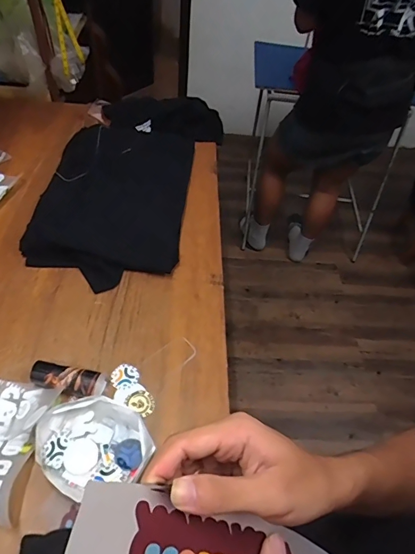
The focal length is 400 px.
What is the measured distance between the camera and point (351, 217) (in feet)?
7.536

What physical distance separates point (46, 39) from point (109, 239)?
0.816 m

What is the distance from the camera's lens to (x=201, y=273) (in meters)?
1.012

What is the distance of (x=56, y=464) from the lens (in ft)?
2.295

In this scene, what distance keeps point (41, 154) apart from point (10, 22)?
51.2 centimetres

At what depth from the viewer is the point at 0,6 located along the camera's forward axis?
132.7 centimetres

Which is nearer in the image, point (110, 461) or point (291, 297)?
point (110, 461)

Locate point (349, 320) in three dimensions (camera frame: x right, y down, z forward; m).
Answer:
(0.700, 0.216, 1.980)

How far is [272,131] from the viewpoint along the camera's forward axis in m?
1.811

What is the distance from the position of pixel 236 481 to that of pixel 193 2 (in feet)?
8.687

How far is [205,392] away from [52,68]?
1.218 m

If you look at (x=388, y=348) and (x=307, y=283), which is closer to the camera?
(x=388, y=348)

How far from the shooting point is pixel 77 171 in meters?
1.167

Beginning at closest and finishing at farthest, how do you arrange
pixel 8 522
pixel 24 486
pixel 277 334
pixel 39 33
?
pixel 8 522, pixel 24 486, pixel 39 33, pixel 277 334

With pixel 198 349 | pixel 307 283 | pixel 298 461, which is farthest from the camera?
pixel 307 283

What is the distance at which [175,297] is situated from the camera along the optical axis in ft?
3.151

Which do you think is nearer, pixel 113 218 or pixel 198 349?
pixel 198 349

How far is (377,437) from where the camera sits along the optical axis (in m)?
1.626

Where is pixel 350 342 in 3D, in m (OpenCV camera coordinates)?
(0.664, 0.305, 1.870)

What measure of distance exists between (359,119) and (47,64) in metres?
1.092

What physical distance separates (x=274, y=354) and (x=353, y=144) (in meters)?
0.920

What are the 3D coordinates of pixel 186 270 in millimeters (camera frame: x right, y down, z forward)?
(-53, -17, 1007)

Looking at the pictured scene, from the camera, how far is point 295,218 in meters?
2.430
